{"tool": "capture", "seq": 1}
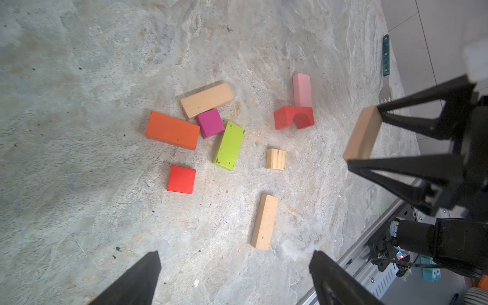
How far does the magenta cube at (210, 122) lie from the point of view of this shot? 232 mm
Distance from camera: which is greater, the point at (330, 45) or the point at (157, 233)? the point at (330, 45)
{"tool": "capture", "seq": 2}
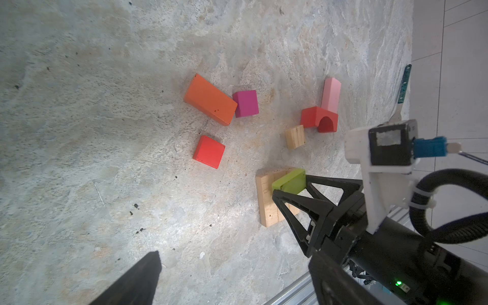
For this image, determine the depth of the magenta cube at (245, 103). 224 mm
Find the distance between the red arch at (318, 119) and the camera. 274 mm
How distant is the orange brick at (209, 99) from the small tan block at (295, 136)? 150 mm
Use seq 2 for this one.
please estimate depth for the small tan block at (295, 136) 275 mm
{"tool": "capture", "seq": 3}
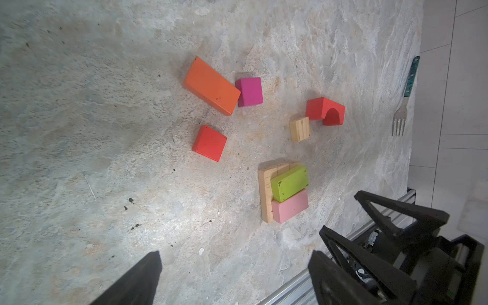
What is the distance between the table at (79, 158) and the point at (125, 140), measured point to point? 38 mm
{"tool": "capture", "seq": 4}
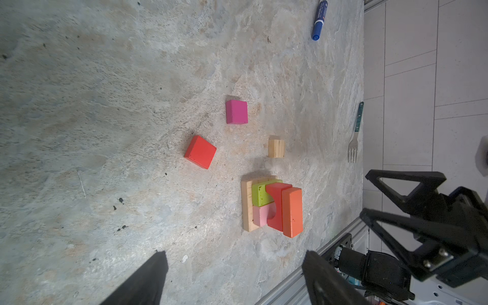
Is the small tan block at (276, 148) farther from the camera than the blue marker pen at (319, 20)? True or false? false
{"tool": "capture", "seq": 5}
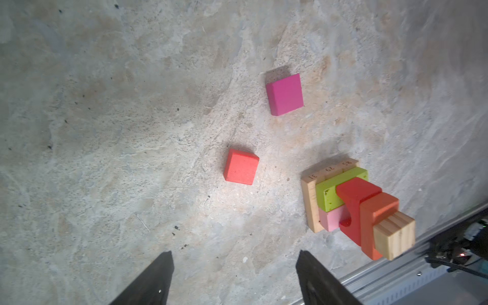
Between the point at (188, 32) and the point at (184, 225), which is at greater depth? the point at (184, 225)
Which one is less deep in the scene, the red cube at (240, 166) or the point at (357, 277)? the red cube at (240, 166)
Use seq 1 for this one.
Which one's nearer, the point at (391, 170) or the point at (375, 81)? the point at (391, 170)
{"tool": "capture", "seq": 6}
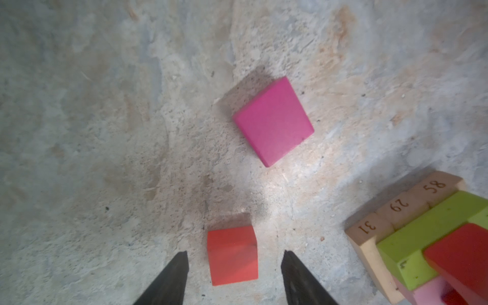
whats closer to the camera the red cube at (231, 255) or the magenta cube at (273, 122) the magenta cube
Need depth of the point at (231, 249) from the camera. 101 mm
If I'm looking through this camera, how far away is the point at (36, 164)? 90 mm
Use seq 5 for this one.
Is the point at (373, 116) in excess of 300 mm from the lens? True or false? false
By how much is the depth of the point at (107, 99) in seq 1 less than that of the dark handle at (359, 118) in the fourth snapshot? 382 mm
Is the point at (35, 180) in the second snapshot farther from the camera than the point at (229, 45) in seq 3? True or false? false
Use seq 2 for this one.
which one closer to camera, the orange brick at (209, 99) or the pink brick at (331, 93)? the orange brick
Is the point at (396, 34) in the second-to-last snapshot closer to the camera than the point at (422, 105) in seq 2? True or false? true
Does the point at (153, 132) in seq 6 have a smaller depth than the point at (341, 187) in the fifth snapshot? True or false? true
